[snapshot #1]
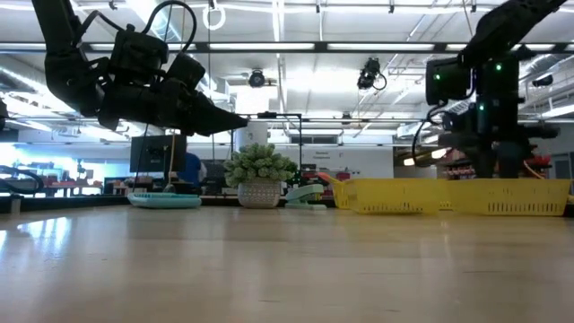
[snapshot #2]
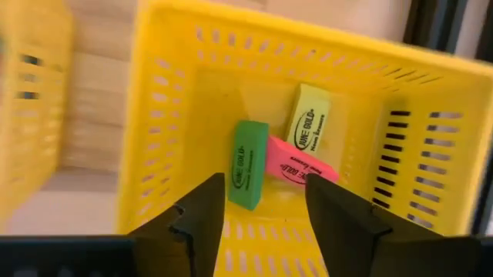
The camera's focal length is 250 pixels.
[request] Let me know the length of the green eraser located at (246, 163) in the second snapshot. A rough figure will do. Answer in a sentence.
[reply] The span of the green eraser located at (246, 163) in the second snapshot along its longest direction is 5 cm.
